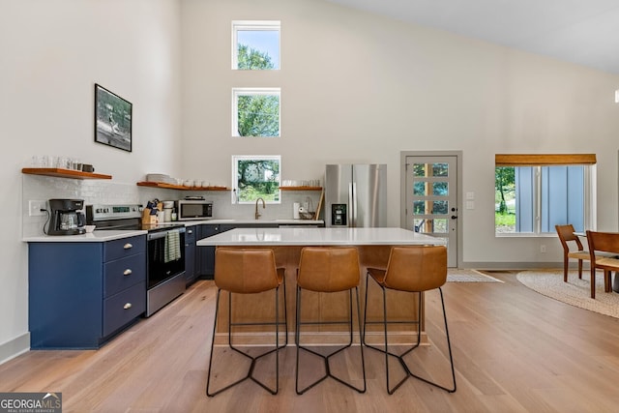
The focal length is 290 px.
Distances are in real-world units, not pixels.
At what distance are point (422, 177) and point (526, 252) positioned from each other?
227 centimetres

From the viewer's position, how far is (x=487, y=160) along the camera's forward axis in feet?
16.9

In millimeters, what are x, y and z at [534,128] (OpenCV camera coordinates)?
(4011, -1397, 5129)

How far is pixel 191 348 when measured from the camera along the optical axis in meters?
2.35

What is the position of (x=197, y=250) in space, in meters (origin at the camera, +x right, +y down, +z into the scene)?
(-1.69, 0.66, 4.36)

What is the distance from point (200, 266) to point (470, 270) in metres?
4.52

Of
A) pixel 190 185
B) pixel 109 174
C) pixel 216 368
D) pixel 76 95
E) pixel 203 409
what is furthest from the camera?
pixel 190 185

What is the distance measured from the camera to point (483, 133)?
17.0 feet

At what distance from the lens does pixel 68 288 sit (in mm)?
2275

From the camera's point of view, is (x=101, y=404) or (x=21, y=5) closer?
(x=101, y=404)

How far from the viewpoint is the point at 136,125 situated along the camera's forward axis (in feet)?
12.8

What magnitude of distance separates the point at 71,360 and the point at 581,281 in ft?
20.0

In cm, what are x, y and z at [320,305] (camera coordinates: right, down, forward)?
(9, 82, 240)

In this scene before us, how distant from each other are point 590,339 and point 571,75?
487 cm

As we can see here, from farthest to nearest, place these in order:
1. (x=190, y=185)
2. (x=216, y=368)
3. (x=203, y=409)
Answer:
(x=190, y=185)
(x=216, y=368)
(x=203, y=409)

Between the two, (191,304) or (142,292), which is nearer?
(142,292)

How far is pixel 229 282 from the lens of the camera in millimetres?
1834

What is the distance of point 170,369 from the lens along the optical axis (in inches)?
80.2

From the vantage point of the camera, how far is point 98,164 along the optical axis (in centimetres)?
315

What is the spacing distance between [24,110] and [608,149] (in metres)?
8.00

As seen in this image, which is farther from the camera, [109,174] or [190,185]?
[190,185]

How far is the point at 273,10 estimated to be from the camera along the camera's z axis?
5141mm

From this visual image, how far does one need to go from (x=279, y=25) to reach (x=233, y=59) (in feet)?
3.38
